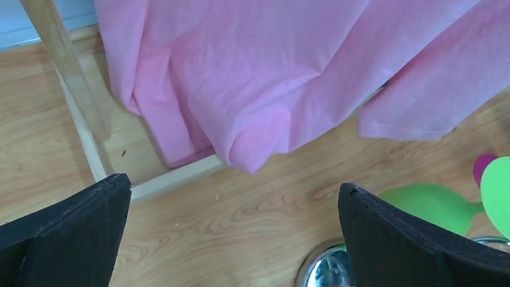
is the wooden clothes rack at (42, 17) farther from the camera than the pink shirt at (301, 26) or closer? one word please closer
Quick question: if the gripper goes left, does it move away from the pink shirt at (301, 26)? yes
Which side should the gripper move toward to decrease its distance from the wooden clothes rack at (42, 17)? left
